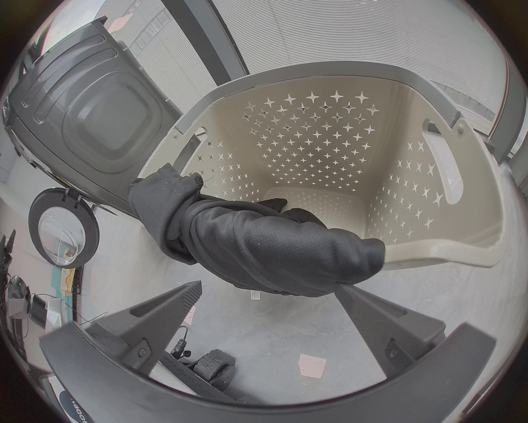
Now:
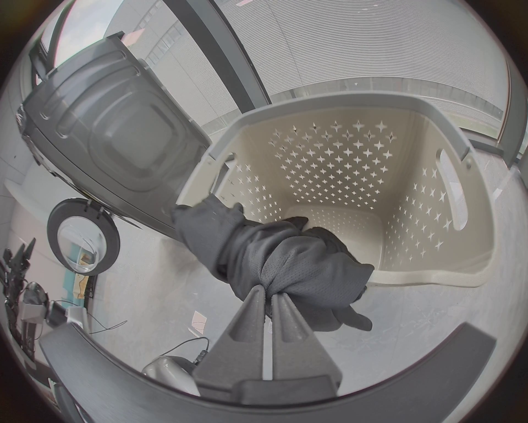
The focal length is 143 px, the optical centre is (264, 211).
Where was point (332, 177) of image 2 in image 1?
[310, 155]
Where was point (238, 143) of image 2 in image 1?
[210, 117]
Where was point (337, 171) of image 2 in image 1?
[316, 148]
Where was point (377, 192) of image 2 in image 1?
[359, 172]
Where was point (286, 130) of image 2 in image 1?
[259, 102]
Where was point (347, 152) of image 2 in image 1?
[326, 126]
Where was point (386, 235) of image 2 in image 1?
[368, 217]
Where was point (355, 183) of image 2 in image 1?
[335, 162]
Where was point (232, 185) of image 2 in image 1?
[201, 161]
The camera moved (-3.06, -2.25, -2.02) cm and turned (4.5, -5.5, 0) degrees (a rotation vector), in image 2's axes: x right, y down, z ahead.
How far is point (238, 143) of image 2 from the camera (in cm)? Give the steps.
Same point in image 1: (210, 117)
Lens distortion: too large to triangulate
Depth ≈ 29.4 cm
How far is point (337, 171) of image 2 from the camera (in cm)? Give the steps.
Same point in image 1: (316, 148)
Lens distortion: too large to triangulate
Depth ≈ 31.6 cm
